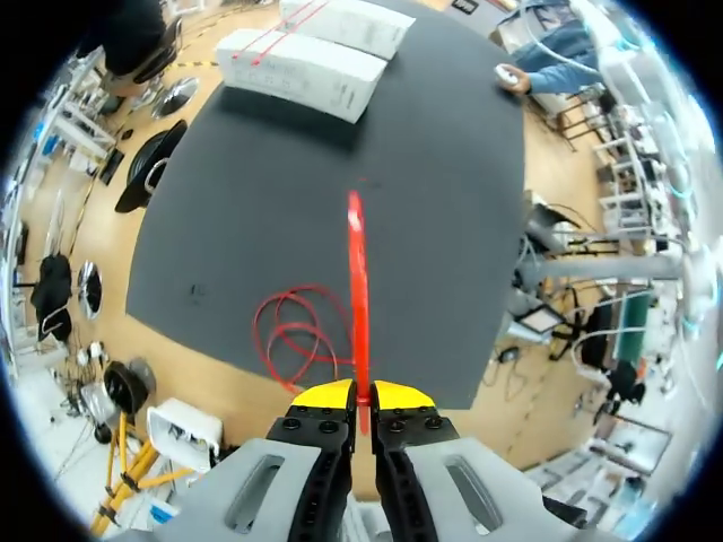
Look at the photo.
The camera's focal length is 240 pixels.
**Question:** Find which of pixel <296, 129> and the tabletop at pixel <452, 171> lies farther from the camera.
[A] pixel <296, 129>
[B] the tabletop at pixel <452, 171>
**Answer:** B

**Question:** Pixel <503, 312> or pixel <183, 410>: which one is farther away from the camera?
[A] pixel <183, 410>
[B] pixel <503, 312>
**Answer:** A

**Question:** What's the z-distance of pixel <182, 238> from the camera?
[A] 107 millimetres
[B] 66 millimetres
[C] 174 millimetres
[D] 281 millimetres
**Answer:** D

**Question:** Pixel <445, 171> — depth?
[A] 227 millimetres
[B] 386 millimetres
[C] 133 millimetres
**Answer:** B

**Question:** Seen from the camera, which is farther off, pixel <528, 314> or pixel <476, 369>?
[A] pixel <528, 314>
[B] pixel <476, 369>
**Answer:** A

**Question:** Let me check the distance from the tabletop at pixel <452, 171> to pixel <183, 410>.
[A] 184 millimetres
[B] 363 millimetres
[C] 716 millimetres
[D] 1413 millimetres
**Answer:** D

